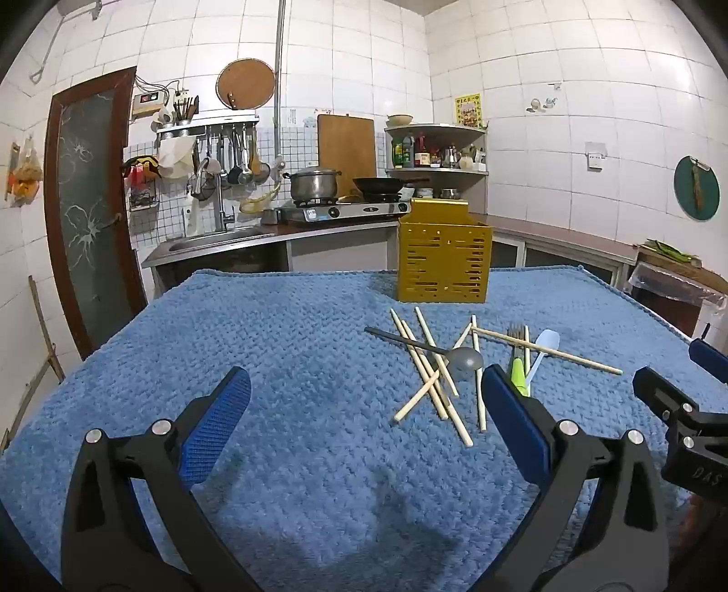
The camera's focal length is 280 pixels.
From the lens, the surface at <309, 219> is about 48.0 inches away.
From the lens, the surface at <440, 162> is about 71.5 inches away.
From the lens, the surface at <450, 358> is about 10.8 inches away.
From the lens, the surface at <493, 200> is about 72.0 inches away.
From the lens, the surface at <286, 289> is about 20.7 inches away.
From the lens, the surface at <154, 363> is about 11.0 inches away.
